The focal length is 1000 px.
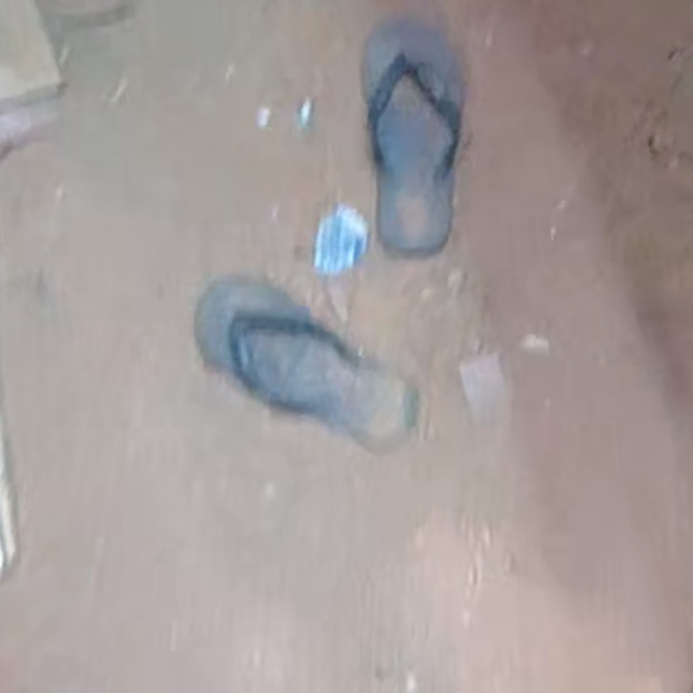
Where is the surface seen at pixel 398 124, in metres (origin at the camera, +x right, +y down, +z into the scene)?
(0.060, -0.253, 1.124)

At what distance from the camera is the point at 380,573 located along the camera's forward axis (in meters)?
1.144

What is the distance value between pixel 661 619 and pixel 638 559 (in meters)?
0.068

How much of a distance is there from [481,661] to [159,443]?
1.461ft

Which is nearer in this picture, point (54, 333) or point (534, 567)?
point (534, 567)

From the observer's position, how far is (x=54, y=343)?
125.1 cm

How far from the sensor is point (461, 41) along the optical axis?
3.784ft

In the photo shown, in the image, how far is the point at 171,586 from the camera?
3.997 ft

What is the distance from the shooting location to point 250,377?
1.166m

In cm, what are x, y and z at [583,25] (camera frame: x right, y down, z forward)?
(27.6, -37.5, 112.4)

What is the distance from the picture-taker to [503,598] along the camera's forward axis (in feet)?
3.716

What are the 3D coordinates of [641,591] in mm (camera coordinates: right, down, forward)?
(330, 272, 1112)

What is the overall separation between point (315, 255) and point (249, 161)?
15.6 centimetres

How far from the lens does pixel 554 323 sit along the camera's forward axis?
3.719 ft

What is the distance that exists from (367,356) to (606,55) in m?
0.444

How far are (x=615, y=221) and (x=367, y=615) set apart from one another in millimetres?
525

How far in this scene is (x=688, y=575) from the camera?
1.098m

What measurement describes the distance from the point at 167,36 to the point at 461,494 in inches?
26.15

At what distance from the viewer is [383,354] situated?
1152 millimetres
